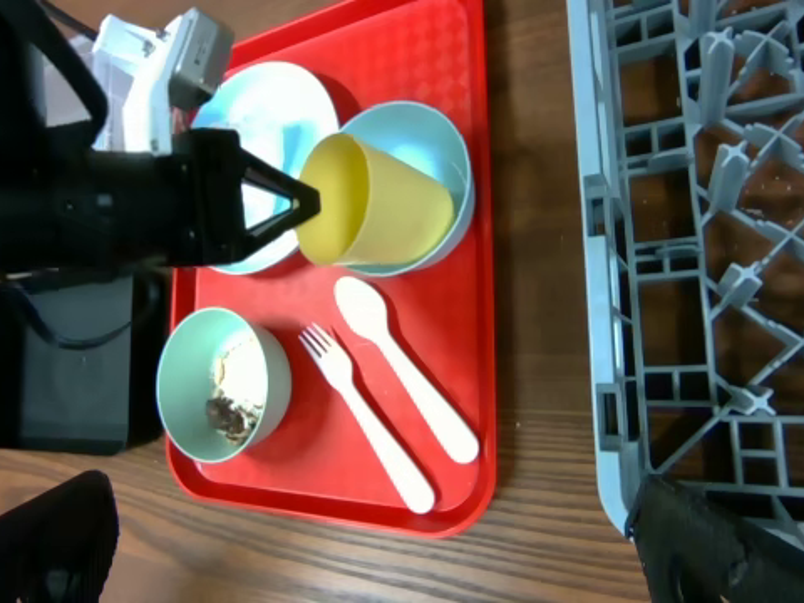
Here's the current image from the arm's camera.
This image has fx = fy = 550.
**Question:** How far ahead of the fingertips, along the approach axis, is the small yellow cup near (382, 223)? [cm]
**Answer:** About 22.6 centimetres

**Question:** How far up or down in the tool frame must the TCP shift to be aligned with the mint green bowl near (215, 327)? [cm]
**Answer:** Down by 13.4 centimetres

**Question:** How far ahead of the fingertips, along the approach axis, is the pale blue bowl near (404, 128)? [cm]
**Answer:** About 32.4 centimetres

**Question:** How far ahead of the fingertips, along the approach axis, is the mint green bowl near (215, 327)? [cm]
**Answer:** About 32.2 centimetres

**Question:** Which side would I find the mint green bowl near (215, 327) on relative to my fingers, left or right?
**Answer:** Left

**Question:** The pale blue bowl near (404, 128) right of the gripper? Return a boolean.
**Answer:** True

